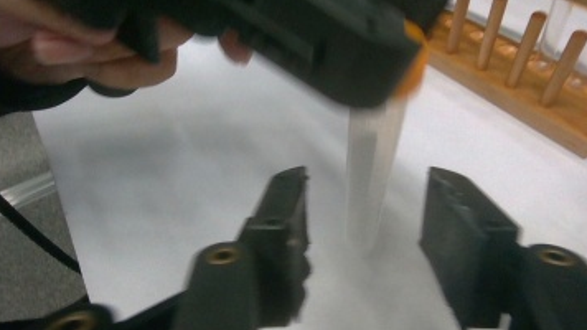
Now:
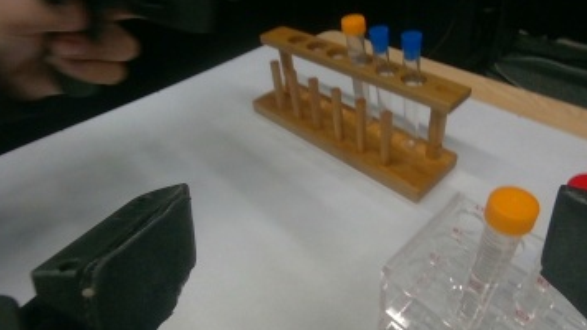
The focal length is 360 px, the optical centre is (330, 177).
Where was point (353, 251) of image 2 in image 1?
[506, 209]
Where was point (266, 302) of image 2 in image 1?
[401, 257]
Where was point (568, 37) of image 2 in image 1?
out of view
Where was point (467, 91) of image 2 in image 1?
out of view
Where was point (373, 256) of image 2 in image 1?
[532, 218]
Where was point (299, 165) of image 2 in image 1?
[425, 96]
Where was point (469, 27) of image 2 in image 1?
out of view
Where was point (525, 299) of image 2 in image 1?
out of view
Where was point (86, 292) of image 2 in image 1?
on the gripper
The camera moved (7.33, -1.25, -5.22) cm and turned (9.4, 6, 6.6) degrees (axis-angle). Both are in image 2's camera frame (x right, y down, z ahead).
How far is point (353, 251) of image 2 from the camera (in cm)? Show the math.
In image 1: (506, 209)
Lens distortion: small
Without the rotation = (506, 209) rotated by (-9.4, -6, -6.6) degrees = (471, 249)
Shift in x = 471 - 353 = 118 px
Pixels from centre = 471 - 330 = 141 px
Depth = (focal length * move right - pixels from centre * move ahead) / shift = (360 * 7.33 - 141 * (-5.22)) / 118 = (2638.8 - (-736.02)) / 118 = 3374.82 / 118 = 28.6 cm
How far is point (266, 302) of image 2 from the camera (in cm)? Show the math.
In image 1: (401, 257)
Lens distortion: small
Without the rotation = (401, 257) rotated by (-9.4, -6, -6.6) degrees = (377, 313)
Shift in x = 377 - 266 = 111 px
Pixels from centre = 377 - 330 = 47 px
Depth = (focal length * move right - pixels from centre * move ahead) / shift = (360 * 7.33 - 47 * (-5.22)) / 111 = (2638.8 - (-245.34)) / 111 = 2884.14 / 111 = 26.0 cm
